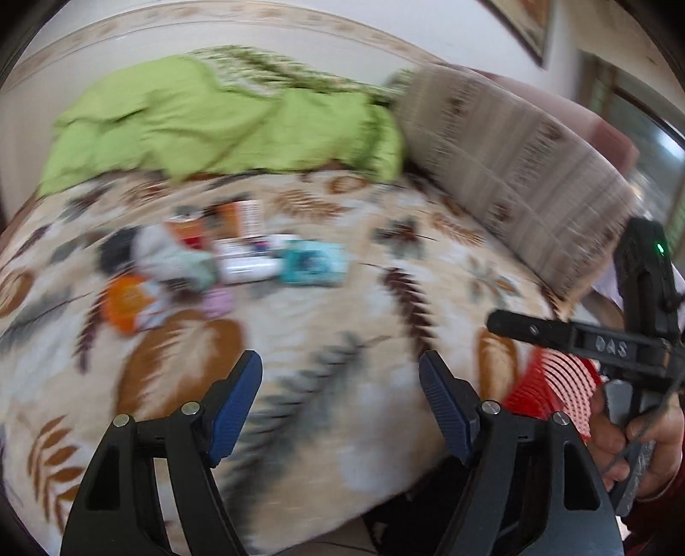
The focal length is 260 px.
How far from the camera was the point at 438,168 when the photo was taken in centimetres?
69.6

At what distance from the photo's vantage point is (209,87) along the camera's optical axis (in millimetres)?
462

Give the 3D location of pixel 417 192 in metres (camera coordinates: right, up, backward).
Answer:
(0.219, 0.267, -0.708)

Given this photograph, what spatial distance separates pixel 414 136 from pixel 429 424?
0.78 m

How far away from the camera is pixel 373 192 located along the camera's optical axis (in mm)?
627

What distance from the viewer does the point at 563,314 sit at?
436 mm

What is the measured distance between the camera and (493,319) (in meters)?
0.16

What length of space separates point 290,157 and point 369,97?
39.8 centimetres

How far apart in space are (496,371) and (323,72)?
3.112 ft

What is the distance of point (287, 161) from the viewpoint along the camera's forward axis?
617 millimetres

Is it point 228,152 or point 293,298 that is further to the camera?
point 228,152

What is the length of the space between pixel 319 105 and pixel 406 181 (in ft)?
1.19

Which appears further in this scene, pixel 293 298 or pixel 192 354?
pixel 293 298

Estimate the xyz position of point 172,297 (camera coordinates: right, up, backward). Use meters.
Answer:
(-0.178, -0.013, -0.238)

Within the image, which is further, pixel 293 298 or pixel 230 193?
pixel 230 193

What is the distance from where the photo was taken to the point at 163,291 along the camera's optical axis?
0.22 m

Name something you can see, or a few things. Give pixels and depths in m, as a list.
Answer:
- leaf-patterned bedspread [343, 308]: 0.302 m
- striped beige cushion [514, 163]: 0.483 m
- white box [236, 249]: 0.300 m
- red basket [552, 385]: 0.253 m
- orange wrapper [126, 304]: 0.182 m
- teal box [313, 265]: 0.313 m

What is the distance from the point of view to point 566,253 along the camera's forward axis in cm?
39.8
